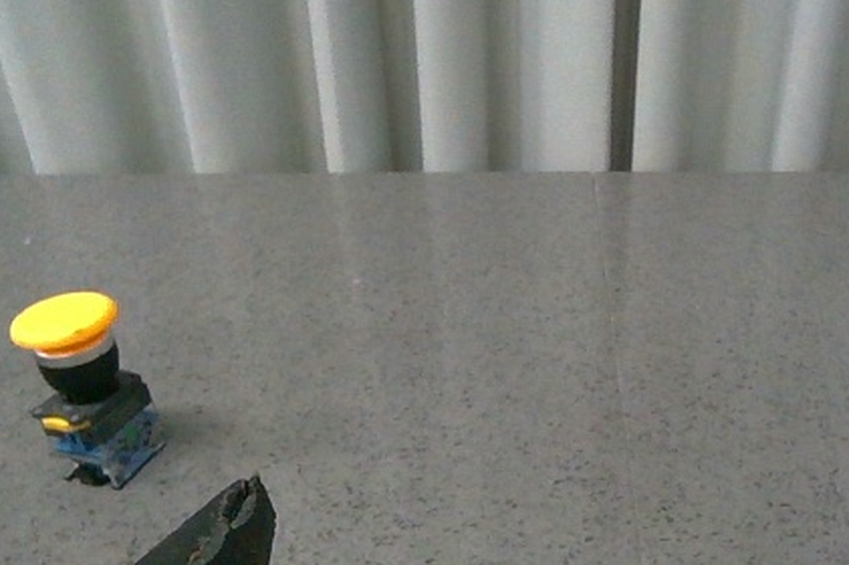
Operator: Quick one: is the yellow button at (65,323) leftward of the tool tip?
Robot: yes
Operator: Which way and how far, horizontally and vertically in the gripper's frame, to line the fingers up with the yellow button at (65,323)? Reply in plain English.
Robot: To center the yellow button at (65,323) on the tool axis, the gripper moves 181mm to the left and 88mm down.
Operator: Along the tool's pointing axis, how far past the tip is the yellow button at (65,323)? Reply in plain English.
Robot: Depth-wise, along the approach, the yellow button at (65,323) lies in front of the fingers by 193mm.
